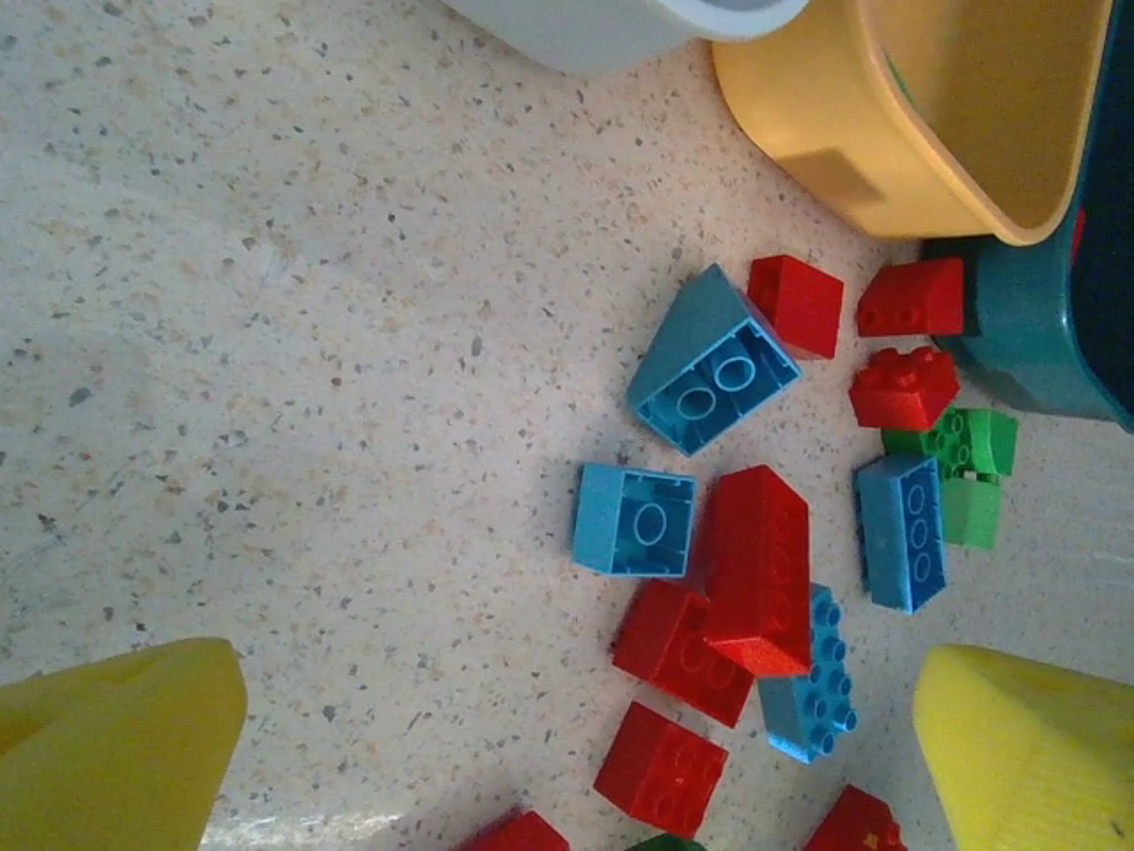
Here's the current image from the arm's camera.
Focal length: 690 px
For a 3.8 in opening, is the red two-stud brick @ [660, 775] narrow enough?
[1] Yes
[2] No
[1]
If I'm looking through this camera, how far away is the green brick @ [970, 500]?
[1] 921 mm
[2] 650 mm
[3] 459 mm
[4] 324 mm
[4]
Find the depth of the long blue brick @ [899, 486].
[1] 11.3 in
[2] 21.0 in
[1]
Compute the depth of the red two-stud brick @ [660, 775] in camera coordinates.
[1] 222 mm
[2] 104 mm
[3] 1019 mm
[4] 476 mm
[1]
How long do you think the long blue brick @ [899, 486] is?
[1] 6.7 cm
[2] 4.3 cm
[1]
